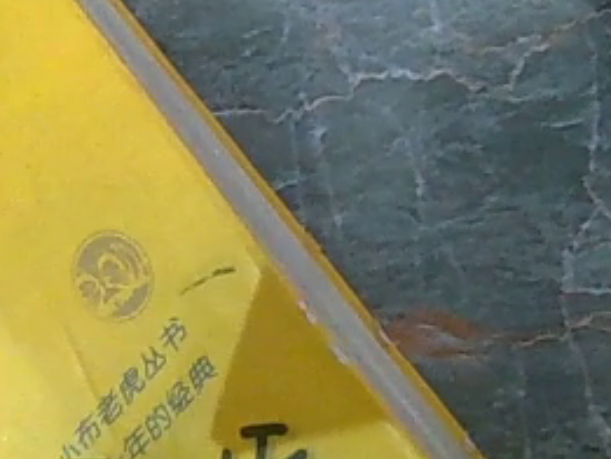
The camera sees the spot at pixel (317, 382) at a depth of 95 mm.
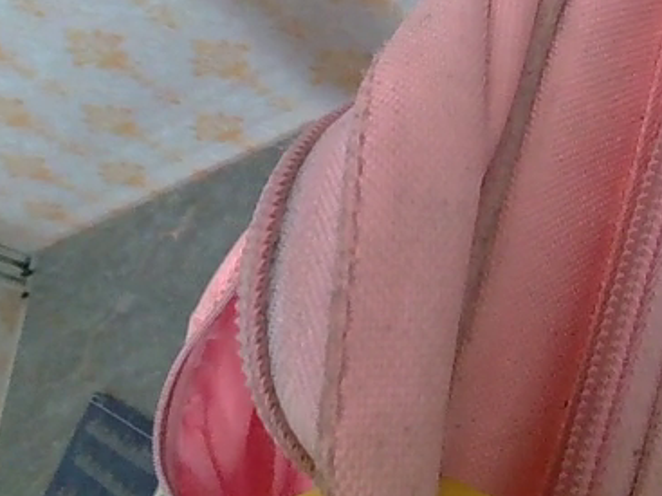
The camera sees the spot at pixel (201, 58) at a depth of 564 mm.
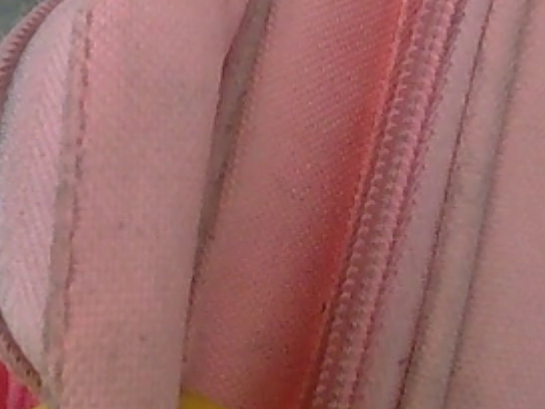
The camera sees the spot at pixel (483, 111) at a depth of 104 mm.
